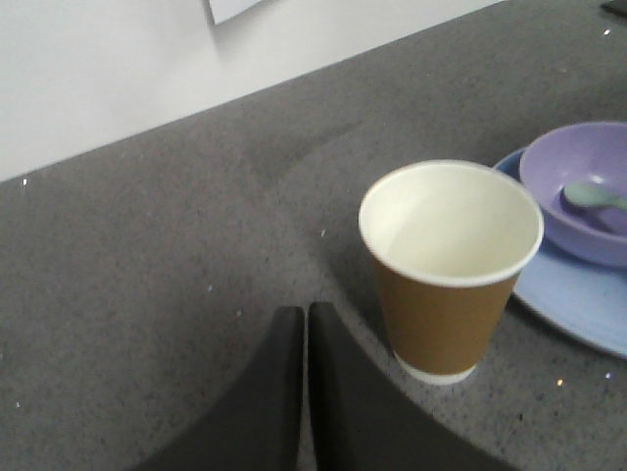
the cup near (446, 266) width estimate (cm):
8.1
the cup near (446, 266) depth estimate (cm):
29.4
